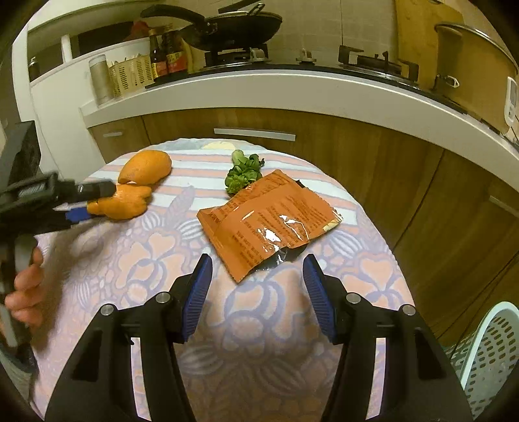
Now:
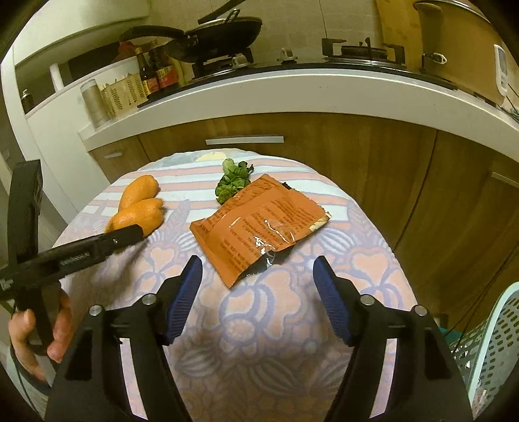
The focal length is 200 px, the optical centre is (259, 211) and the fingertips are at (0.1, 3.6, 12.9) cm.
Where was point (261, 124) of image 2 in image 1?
[273, 119]
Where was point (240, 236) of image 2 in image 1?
[254, 229]
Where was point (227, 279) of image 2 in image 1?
[236, 273]
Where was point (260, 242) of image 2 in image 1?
[275, 237]
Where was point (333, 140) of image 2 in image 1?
[342, 142]
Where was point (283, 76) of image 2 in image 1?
[301, 75]
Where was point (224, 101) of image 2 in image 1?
[237, 92]
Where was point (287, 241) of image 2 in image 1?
[302, 239]
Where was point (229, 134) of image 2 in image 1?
[239, 126]
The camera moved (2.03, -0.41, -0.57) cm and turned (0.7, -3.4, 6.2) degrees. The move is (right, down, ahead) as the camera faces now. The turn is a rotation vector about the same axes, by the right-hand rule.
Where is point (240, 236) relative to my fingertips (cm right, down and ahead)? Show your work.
Match in image 1: (254, 229)
Lens distortion: small
Corrected for the turn = (254, 229) rotated by (-0.7, 3.4, -6.2) degrees = (268, 231)
Parallax in x = 268 - 240 = 28 px
Pixels from centre = 268 - 259 = 9 px
Depth = (focal length · move right - pixels from centre · move ahead) / parallax = (200 · 2.03 - 9 · (-0.57)) / 28 = (406 - (-5.13)) / 28 = 411.13 / 28 = 14.7 cm
Right of the camera = (x - centre x) · depth / focal length = (240 - 259) · 14.7 / 200 = -1.4 cm
Down from the camera = (y - centre y) · depth / focal length = (236 - 211) · 14.7 / 200 = 1.8 cm
From the fingertips = (right, down, depth) - fingertips = (-1.4, 1.8, 14.7) - (0.1, 3.6, 12.9) = (-1.5, -1.8, 1.8) cm
Between the fingers? no
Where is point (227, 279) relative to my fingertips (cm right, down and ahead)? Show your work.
Match in image 1: (236, 273)
Lens distortion: small
Corrected for the turn = (236, 273) rotated by (-0.7, 3.4, -6.2) degrees = (255, 277)
Parallax in x = 255 - 227 = 28 px
Pixels from centre = 255 - 259 = -4 px
Depth = (focal length · move right - pixels from centre · move ahead) / parallax = (200 · 2.03 - (-4) · (-0.57)) / 28 = (406 - 2.28) / 28 = 403.72 / 28 = 14.4 cm
Right of the camera ≈ -2.4 cm
Down from the camera ≈ 5.2 cm
From the fingertips = (right, down, depth) - fingertips = (-2.4, 5.2, 14.4) - (0.1, 3.6, 12.9) = (-2.5, 1.6, 1.5) cm
Between the fingers? no
